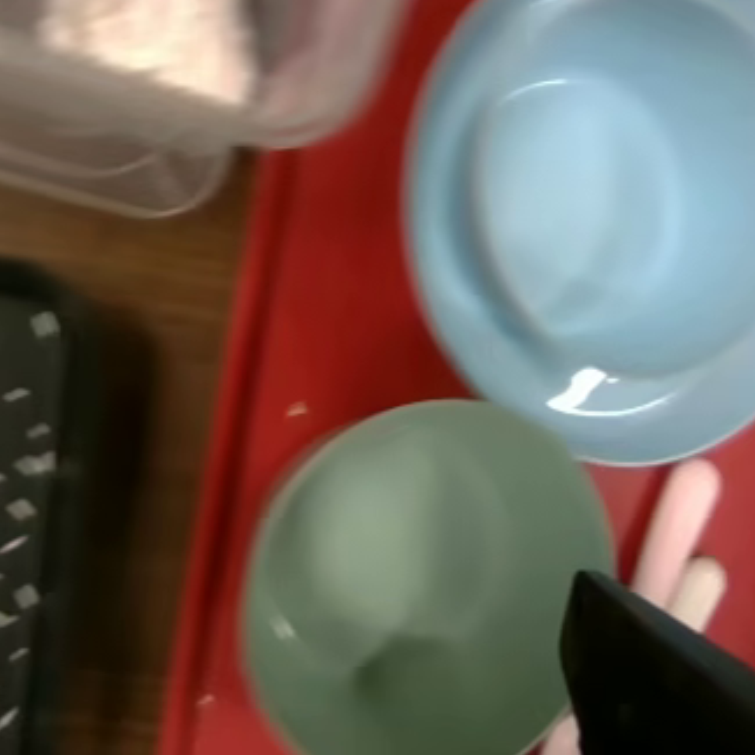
* **offset from gripper axis to the light blue plate at [628, 182] (centimeters):** right by 13.3 and up by 0.3
* **the black tray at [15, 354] left/right of gripper:** left
* **L/R offset from the gripper to the green bowl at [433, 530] (centimeters):** right by 5.8
* **the black tray approach depth from the fingertips (centimeters):** 13.5
* **approach-axis distance from fingertips to the light blue plate at [628, 182] (centimeters):** 20.6
* **TCP approach offset of the green bowl (centimeters):** 14.1
